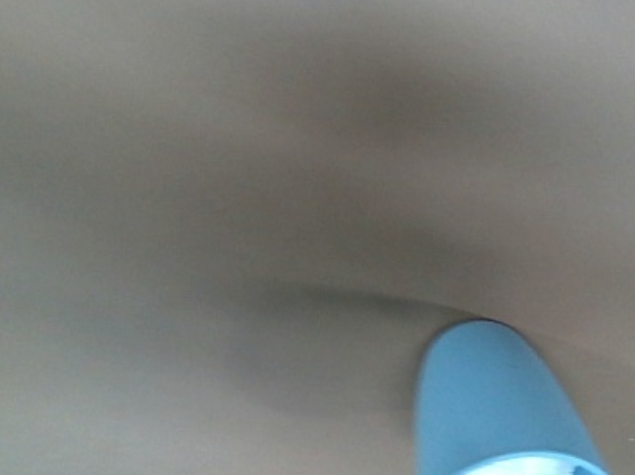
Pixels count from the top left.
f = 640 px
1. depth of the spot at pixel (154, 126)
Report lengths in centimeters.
It's about 28 centimeters away.
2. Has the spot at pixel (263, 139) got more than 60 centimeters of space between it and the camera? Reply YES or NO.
NO
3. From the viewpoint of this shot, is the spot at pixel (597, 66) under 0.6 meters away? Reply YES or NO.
YES
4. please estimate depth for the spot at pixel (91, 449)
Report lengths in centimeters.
36 centimeters.
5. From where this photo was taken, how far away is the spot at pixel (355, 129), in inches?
That's 11 inches.
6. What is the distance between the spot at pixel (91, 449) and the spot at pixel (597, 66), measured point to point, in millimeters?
About 326 millimeters.
